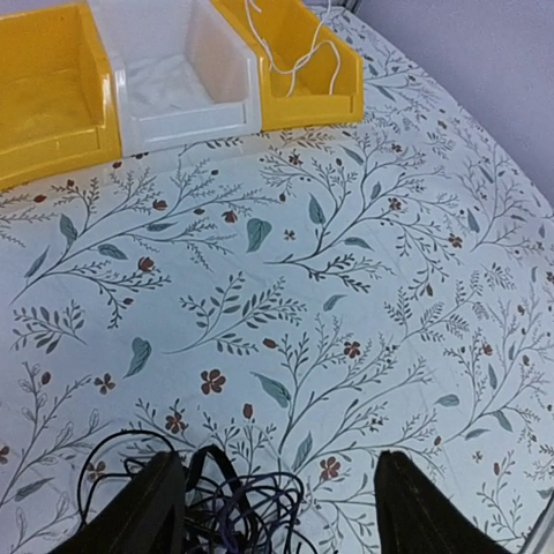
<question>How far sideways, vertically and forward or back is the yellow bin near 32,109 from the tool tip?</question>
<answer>23.0 cm to the left, 9.6 cm up and 26.9 cm forward</answer>
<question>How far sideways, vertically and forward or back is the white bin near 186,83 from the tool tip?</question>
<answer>9.7 cm to the left, 10.4 cm up and 35.0 cm forward</answer>
